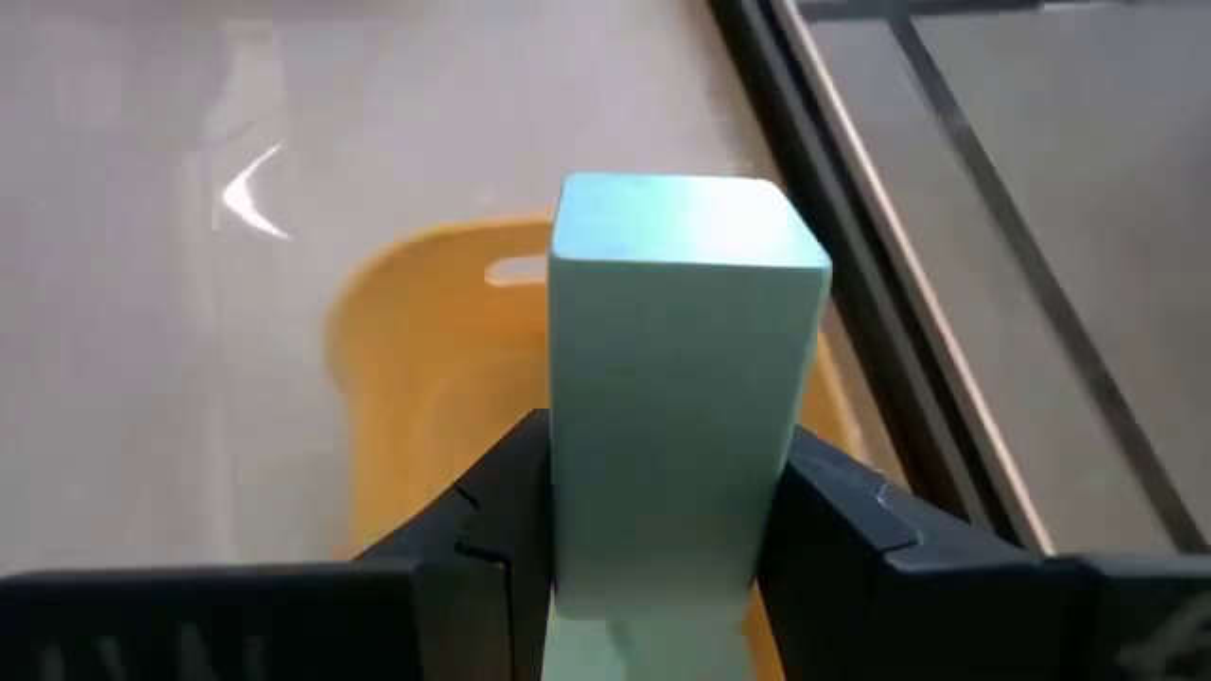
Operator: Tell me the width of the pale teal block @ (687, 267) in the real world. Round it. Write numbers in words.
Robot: three centimetres
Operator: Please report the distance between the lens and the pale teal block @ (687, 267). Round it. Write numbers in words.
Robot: six centimetres
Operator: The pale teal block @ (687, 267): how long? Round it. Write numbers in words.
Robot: six centimetres
